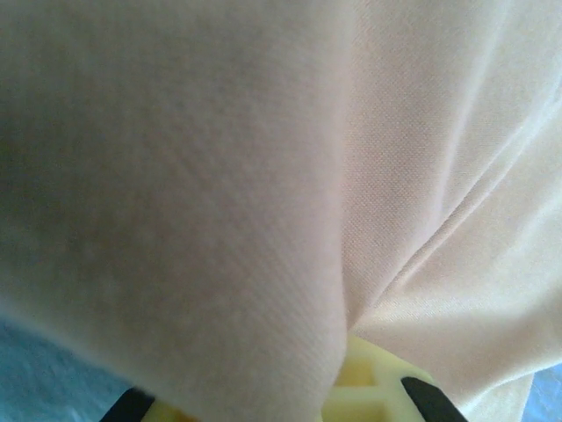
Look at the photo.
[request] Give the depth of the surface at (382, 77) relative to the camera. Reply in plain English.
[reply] The distance between the lens and the surface at (382, 77) is 8.3 centimeters.
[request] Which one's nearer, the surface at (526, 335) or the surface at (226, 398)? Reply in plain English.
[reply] Of the surface at (526, 335) and the surface at (226, 398), the lower depth value goes to the surface at (226, 398).
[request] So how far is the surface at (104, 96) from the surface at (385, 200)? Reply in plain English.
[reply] A straight line from the surface at (104, 96) to the surface at (385, 200) would be 6.5 centimeters long.
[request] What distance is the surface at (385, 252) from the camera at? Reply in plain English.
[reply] The distance from the camera to the surface at (385, 252) is 8.9 centimeters.
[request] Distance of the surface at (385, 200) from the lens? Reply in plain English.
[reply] From the viewpoint of this photo, the surface at (385, 200) is 8.6 centimeters away.
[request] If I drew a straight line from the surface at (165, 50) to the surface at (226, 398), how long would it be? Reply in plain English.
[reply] From the surface at (165, 50) to the surface at (226, 398) it is 6.4 centimeters.
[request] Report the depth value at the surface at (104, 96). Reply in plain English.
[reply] The estimated depth of the surface at (104, 96) from the camera is 6.1 centimeters.
